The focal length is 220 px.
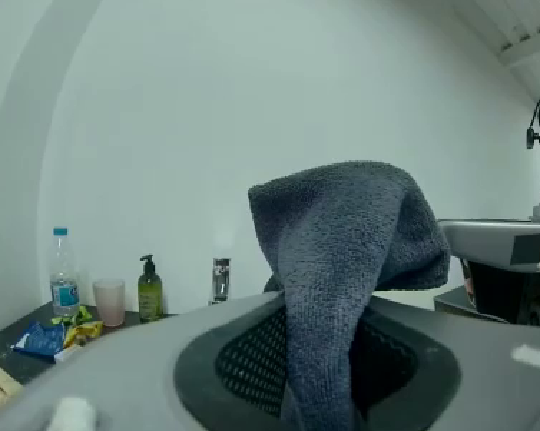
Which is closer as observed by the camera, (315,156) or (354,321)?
(354,321)

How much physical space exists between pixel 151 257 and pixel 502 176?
189.7 cm

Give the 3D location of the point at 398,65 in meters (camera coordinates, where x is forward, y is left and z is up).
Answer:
(0.722, -0.566, 0.676)

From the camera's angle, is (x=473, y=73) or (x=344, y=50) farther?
(x=473, y=73)

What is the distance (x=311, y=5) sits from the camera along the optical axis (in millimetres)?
628

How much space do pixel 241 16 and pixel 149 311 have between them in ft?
3.028

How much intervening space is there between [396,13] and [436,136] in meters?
0.729

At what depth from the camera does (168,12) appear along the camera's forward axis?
20.29 inches

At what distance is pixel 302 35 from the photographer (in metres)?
0.626

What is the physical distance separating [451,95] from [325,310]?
139.0 cm

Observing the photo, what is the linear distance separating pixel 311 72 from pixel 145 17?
59.7 cm

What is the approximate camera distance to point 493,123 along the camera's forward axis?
3.051 feet

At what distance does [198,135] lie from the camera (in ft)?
1.851

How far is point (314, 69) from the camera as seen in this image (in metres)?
0.638

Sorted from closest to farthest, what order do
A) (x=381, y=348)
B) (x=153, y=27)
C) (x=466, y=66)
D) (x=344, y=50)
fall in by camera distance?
(x=381, y=348) → (x=153, y=27) → (x=344, y=50) → (x=466, y=66)

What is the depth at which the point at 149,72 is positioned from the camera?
521 millimetres

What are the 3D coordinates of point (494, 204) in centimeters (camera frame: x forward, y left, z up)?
(90.7, -136.3, 2.5)

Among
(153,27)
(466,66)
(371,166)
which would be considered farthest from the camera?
(466,66)

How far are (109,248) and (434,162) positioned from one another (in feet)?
3.962

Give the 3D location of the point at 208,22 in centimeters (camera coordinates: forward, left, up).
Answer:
(55.1, 23.1, 62.5)

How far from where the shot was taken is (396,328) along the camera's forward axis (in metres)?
0.061

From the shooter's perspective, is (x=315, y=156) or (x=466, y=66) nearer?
(x=315, y=156)

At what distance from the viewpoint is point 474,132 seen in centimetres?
86.0
